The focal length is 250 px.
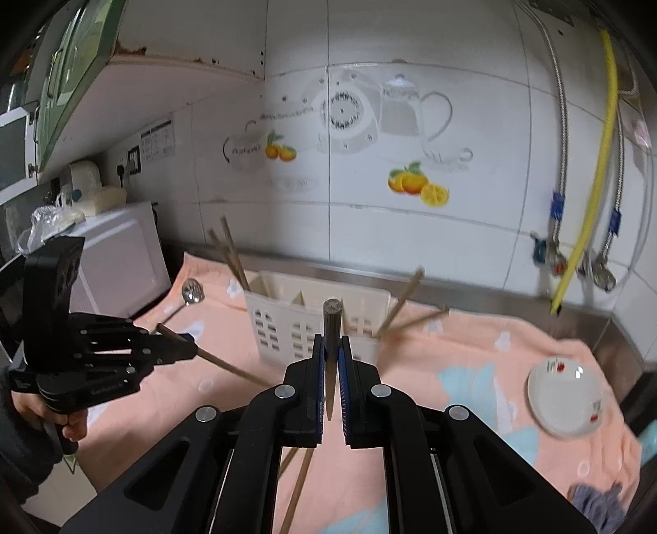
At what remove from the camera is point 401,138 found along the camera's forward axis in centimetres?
33.0

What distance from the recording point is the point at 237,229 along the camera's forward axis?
0.520 m

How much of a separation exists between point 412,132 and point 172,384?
552mm

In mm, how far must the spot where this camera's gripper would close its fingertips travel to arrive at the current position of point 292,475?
223

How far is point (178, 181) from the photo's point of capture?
1.698 feet

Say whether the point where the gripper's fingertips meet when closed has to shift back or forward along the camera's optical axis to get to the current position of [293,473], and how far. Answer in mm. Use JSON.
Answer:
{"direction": "forward", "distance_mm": 104}

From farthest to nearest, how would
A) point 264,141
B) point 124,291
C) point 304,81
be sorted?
1. point 124,291
2. point 264,141
3. point 304,81

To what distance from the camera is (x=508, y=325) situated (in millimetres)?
360

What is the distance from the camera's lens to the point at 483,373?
1.158ft

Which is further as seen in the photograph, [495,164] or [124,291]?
[124,291]

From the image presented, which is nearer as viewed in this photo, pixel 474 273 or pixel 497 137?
pixel 497 137

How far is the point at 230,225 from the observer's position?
0.522 meters

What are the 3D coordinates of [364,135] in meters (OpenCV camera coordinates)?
(0.058, -0.225, 0.347)

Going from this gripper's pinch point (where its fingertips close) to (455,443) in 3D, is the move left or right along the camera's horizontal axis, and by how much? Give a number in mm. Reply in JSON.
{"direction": "right", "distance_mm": 35}

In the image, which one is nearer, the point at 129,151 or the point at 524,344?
the point at 524,344

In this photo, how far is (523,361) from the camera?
34.2 cm

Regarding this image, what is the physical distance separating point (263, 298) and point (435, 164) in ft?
1.036

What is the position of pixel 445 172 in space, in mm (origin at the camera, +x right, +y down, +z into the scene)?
(179, -162, 330)

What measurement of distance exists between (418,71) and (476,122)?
0.379ft

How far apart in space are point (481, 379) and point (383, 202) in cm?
33.8

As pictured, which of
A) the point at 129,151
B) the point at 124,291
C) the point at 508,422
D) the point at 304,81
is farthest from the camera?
the point at 129,151

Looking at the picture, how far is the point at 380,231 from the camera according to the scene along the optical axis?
41.5 cm

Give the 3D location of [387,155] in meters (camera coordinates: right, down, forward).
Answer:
(0.092, -0.192, 0.351)

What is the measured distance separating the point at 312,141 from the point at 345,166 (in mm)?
74

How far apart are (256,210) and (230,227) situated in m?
0.087

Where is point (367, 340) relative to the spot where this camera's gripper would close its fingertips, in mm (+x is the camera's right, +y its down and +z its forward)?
(47, 37, 167)

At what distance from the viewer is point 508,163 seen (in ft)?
0.924
